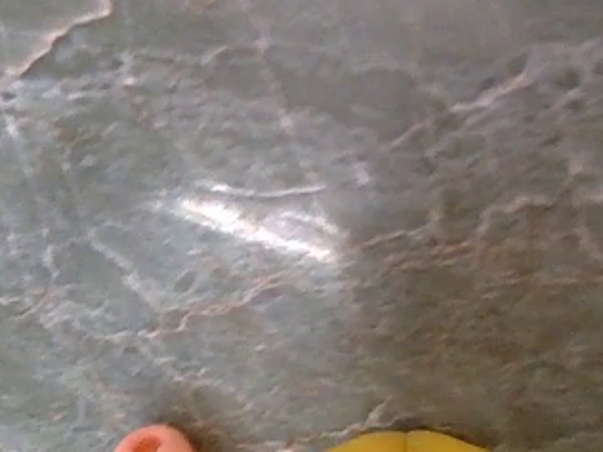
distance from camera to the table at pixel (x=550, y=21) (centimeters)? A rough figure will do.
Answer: That's 7 centimeters.
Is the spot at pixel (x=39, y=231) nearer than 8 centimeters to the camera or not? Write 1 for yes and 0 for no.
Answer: 0
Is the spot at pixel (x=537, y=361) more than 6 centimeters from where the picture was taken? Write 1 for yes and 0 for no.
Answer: 1
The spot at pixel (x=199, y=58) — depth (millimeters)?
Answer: Around 81 millimeters.
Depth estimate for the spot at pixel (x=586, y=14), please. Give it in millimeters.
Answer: The spot at pixel (x=586, y=14) sits about 64 millimeters away.
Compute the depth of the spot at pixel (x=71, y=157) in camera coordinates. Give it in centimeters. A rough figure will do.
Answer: 9 centimeters, roughly.
